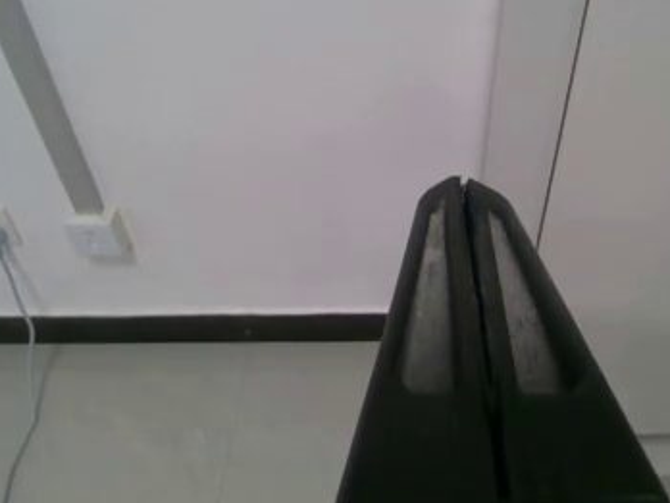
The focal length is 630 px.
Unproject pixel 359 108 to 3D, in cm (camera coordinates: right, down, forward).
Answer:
(3.3, -19.8, 86.1)

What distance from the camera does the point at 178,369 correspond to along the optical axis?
117.8 centimetres

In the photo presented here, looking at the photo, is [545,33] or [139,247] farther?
[139,247]

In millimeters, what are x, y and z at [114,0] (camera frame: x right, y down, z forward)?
(-267, -306, 779)

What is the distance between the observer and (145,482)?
1050 mm

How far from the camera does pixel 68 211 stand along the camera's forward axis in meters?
1.01

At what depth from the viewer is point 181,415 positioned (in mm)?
1121

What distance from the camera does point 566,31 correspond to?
463 millimetres

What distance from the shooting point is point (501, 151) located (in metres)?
0.77

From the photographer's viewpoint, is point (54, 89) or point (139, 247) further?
point (139, 247)

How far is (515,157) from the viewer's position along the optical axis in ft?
2.26

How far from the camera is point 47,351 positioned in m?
1.22

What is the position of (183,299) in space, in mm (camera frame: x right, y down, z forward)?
(-267, 85, 1153)

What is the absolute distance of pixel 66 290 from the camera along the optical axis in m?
1.14

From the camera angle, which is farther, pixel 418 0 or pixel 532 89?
pixel 418 0

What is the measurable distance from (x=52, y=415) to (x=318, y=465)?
0.47m

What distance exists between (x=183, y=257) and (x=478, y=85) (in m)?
0.56

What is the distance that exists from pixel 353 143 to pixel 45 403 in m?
0.72

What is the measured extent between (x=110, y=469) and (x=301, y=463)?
0.31 meters

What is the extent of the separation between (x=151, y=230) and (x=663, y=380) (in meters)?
0.80

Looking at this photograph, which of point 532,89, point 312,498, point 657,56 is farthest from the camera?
point 312,498

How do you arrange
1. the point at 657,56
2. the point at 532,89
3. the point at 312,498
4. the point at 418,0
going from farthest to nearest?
the point at 312,498 → the point at 418,0 → the point at 532,89 → the point at 657,56

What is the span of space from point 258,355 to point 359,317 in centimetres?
20.0
